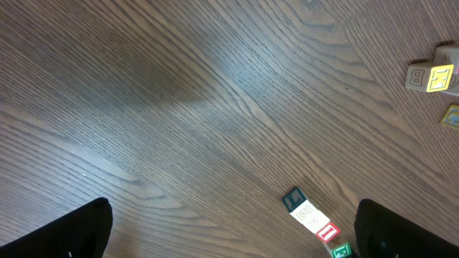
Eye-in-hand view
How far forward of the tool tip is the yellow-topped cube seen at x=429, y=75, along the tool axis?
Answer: 0.197 metres more.
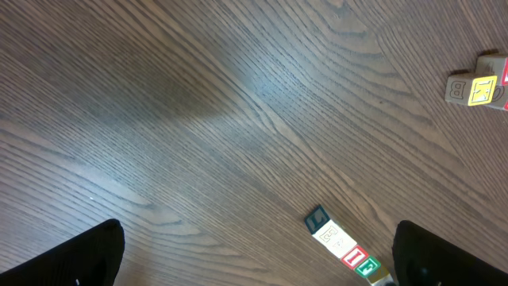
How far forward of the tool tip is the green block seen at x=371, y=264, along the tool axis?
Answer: 0.163 metres more.
